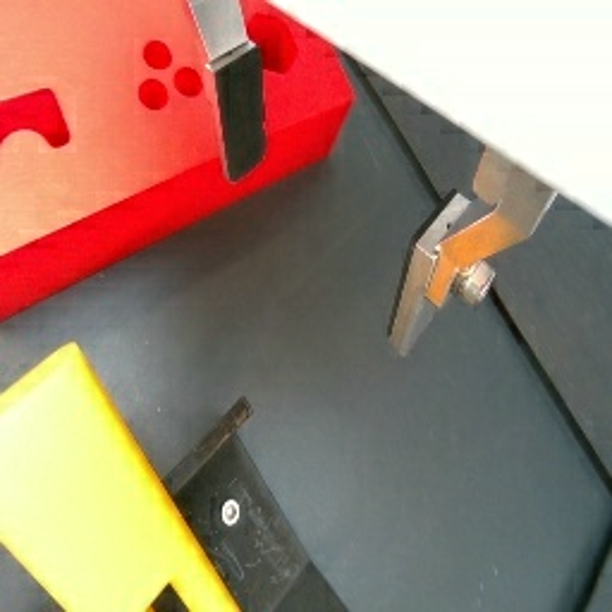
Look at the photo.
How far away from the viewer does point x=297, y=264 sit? Approximately 25.6 cm.
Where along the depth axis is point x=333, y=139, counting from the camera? Approximately 26.6 cm.
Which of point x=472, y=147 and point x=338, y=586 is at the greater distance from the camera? Point x=472, y=147.
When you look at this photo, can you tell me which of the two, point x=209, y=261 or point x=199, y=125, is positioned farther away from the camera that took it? Point x=209, y=261.
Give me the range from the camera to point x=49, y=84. Approximately 18.3 cm.
